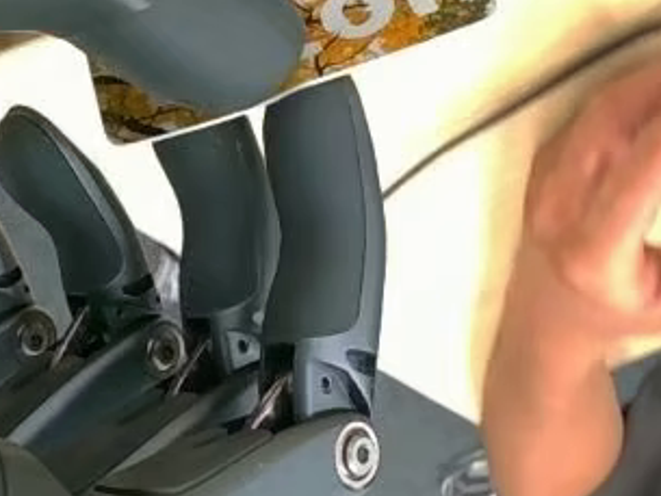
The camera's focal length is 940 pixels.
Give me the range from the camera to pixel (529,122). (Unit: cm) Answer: 38.2 cm.
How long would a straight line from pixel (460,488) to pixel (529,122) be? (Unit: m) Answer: 2.373 m.
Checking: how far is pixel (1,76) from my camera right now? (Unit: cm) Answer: 31.7 cm.
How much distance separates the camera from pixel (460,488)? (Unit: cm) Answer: 262.4 cm.
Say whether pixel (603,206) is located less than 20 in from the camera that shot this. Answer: Yes.
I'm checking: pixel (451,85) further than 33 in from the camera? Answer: No.
